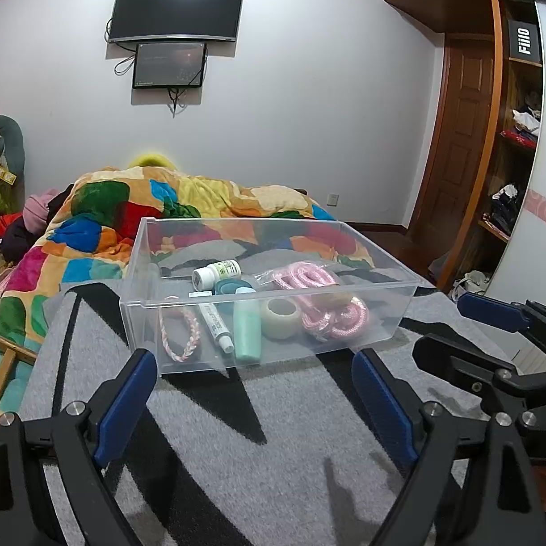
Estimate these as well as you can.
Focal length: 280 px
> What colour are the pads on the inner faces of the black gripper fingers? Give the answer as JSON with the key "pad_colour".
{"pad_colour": "blue"}
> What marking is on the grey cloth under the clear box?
Bold black angular stripes
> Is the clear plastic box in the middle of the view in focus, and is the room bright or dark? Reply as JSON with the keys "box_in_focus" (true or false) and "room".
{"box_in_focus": true, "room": "bright"}
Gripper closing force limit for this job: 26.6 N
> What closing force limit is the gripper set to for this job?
26.6 N
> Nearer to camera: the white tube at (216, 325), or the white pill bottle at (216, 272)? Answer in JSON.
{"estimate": "white tube"}
